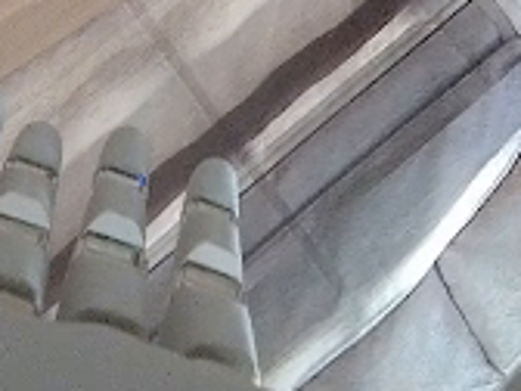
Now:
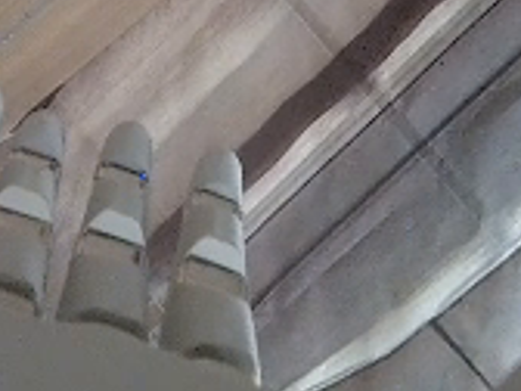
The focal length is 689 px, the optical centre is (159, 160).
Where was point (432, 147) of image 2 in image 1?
[299, 222]
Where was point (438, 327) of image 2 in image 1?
out of view
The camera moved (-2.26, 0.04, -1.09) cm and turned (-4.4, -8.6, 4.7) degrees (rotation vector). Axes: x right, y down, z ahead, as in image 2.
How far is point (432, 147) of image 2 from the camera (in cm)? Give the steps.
Match in image 1: (299, 222)
Lens distortion: small
Corrected for the turn = (299, 222) rotated by (4.4, 8.6, -4.7) degrees = (413, 154)
Disparity in x = 413 - 432 = -19 px
Pixels from centre = 413 - 159 = 254 px
Depth = (focal length * move right - pixels from centre * move ahead) / disparity = (689 * (-2.26) - 254 * (-1.09)) / (-19) = (-1557.14 - (-276.86)) / (-19) = -1280.28 / (-19) = 67.4 cm
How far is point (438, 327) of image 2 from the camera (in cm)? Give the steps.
Match in image 1: out of view, so can't triangulate
Depth ~ 65.7 cm
